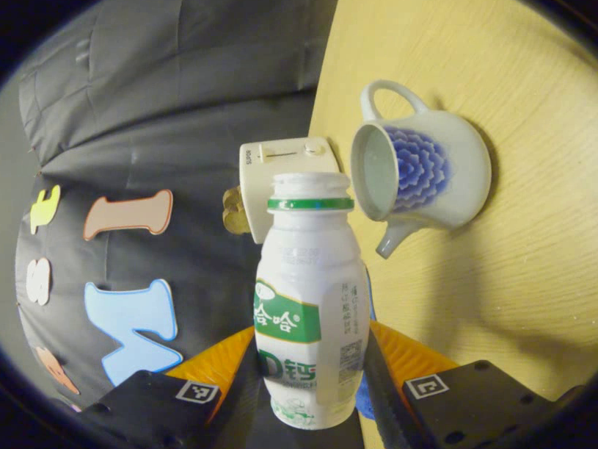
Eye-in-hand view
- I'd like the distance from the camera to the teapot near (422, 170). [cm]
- About 10.1 cm
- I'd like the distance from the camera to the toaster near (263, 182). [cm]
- About 36.1 cm
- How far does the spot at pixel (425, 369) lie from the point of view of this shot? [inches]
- About 2.9 in
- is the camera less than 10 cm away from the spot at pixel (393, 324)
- No
